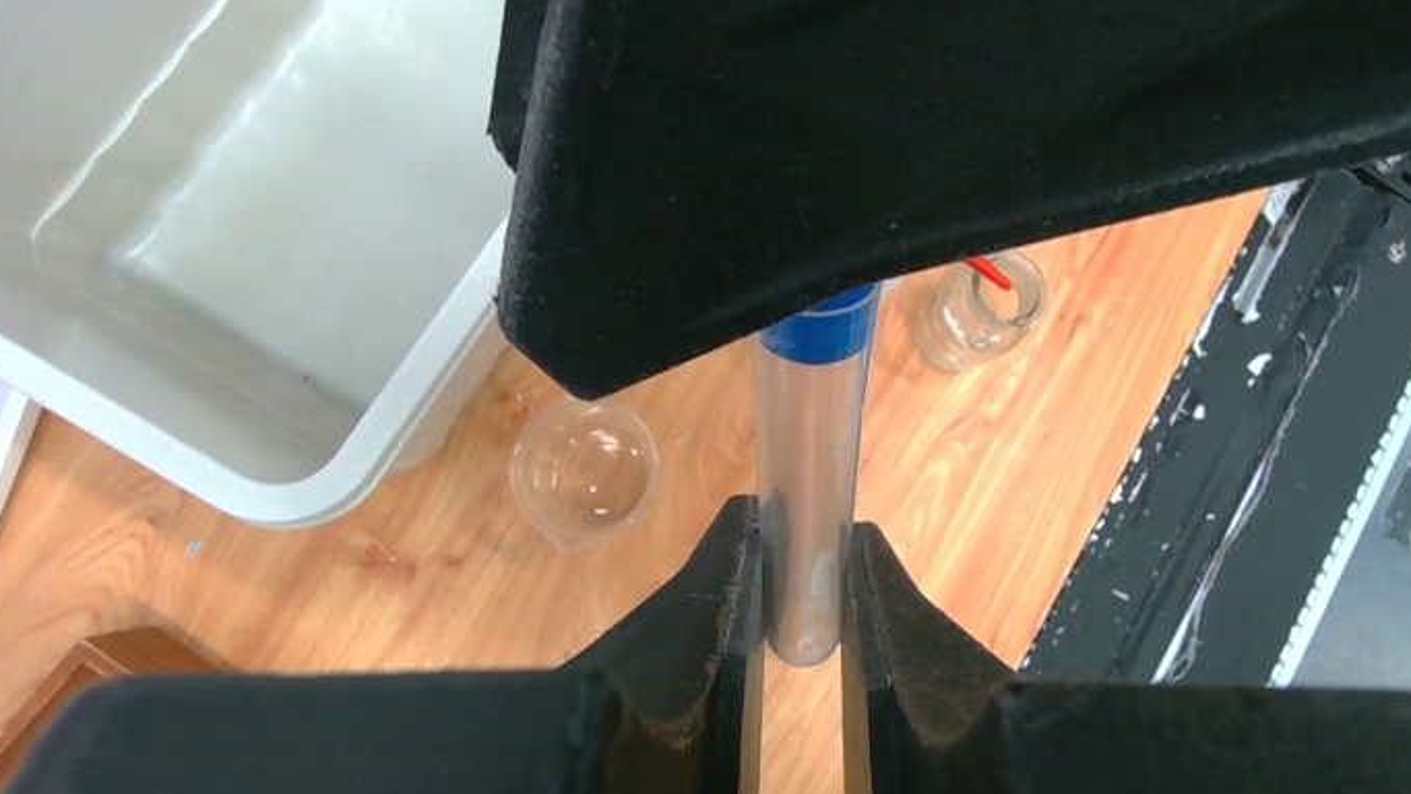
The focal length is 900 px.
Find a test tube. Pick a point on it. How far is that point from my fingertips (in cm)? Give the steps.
Where the fingertips would meet: pixel (806, 530), depth ≈ 14.9 cm
Test tube: pixel (810, 352), depth ≈ 8.9 cm
Ahead = object depth − fingertip depth = 8.9 − 14.9 = -6.0 cm
Right of the fingertips ≈ 0.1 cm
Down from the fingertips ≈ -2.5 cm
Straight-line distance = √(ahead² + right² + down²) = √((-6.0)² + 0.1² + (-2.5)²) = 6.5 cm
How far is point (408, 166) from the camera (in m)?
0.419
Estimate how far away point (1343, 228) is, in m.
0.490
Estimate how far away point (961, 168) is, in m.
0.065
